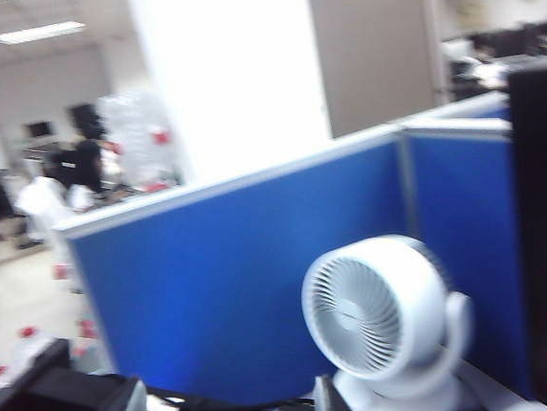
the spot at pixel (x=136, y=304) distance to camera - 67 centimetres
range to the spot at pixel (x=479, y=243) - 70 centimetres
camera-to-spot at pixel (x=298, y=254) distance - 77 centimetres
the spot at pixel (x=496, y=376) minus the spot at pixel (x=111, y=241) depth - 11 centimetres
